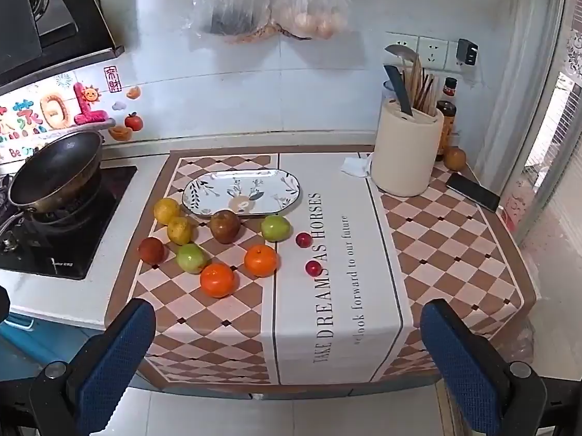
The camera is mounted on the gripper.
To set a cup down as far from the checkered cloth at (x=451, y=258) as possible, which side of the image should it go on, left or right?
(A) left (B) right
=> (A)
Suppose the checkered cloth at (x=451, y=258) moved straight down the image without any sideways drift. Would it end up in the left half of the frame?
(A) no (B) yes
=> (A)
